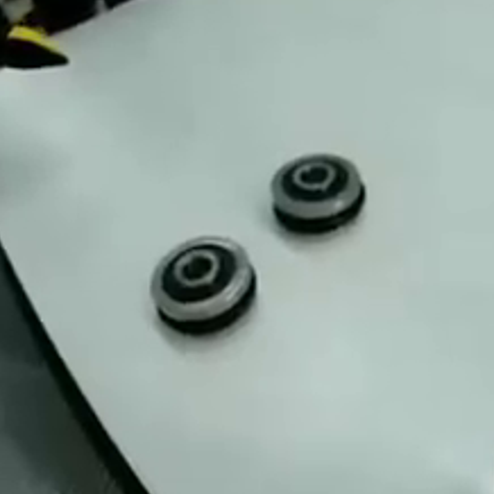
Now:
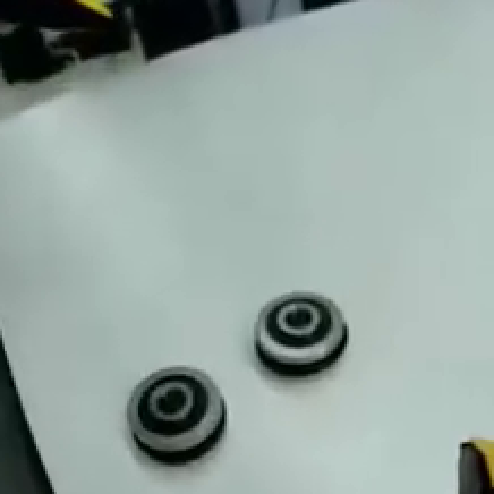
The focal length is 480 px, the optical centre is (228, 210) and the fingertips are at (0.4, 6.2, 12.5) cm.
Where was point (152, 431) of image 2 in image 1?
[179, 301]
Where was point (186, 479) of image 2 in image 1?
[219, 349]
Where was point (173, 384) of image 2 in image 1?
[196, 253]
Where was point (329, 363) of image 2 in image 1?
[348, 218]
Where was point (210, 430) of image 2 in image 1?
[239, 294]
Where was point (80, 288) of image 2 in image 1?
[84, 199]
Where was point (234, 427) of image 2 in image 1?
[263, 288]
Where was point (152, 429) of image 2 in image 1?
[179, 299]
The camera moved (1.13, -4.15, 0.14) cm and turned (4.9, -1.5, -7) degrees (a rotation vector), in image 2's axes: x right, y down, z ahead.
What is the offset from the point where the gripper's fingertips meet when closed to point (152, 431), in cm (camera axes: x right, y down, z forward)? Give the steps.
Same point in image 1: (179, 301)
Lens distortion: too large to triangulate
Depth ≈ 18.2 cm
Right of the camera ≈ -3.1 cm
Down from the camera ≈ 9.2 cm
From the fingertips = (right, down, depth) − fingertips = (-3.1, 9.2, 18.2) − (0.4, 6.2, 12.5) = (-3.5, 3.0, 5.7) cm
Would closing now pinch that exact spot? no
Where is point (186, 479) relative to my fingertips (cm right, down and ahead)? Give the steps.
Same point in image 1: (219, 349)
Lens distortion: too large to triangulate
Depth ≈ 17.7 cm
Right of the camera ≈ -1.7 cm
Down from the camera ≈ 11.2 cm
From the fingertips = (right, down, depth) − fingertips = (-1.7, 11.2, 17.7) − (0.4, 6.2, 12.5) = (-2.1, 5.0, 5.2) cm
Would closing now pinch that exact spot? no
